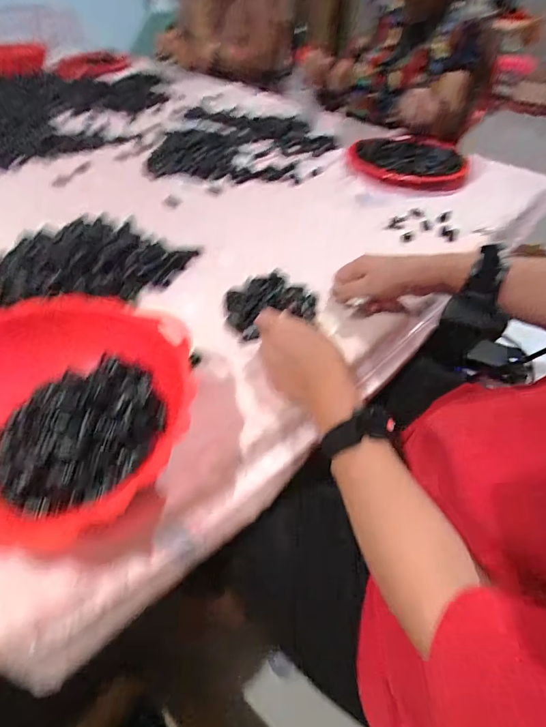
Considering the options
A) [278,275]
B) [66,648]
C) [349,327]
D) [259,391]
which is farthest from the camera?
[278,275]

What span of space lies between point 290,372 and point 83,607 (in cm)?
26.6

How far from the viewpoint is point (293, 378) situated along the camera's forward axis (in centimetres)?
42.5

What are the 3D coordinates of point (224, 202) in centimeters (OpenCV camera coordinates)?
(-9.7, -32.1, 81.1)

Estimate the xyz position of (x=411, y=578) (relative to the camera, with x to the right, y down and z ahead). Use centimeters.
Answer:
(9.8, 15.2, 28.9)

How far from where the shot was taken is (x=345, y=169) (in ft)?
2.80

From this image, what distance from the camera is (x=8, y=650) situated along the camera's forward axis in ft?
0.96

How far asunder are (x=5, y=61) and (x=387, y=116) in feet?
3.95

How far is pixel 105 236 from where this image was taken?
0.62 m

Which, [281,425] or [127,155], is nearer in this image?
[281,425]

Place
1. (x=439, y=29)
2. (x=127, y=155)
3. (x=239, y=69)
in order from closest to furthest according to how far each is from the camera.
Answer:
(x=127, y=155)
(x=439, y=29)
(x=239, y=69)

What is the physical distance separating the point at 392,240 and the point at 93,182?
1.947 ft

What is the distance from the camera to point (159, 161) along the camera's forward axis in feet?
2.85

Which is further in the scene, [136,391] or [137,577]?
[136,391]

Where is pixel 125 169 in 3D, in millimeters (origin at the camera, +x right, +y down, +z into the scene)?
(-308, -404, 850)

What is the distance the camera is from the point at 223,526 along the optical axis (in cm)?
36.9

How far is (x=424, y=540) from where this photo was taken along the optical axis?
0.30m

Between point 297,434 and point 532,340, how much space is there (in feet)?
0.96

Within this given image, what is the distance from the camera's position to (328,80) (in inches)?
48.72

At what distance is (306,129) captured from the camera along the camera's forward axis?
1045mm

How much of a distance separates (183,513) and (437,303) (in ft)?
1.38

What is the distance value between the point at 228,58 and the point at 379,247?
1663mm

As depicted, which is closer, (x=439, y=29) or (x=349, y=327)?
(x=349, y=327)
